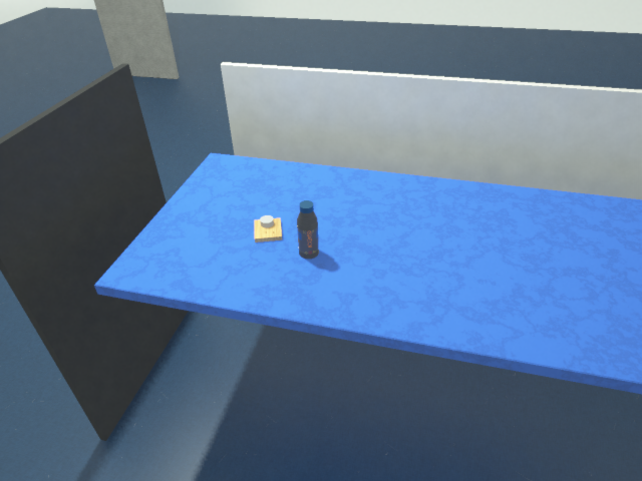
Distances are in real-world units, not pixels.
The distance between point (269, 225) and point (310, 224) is 16.4 centimetres.
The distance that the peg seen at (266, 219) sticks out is 1.4 centimetres.
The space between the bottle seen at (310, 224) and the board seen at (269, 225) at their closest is 5.6 centimetres.
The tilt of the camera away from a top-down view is 51 deg.
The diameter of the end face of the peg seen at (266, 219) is 3.2 centimetres.
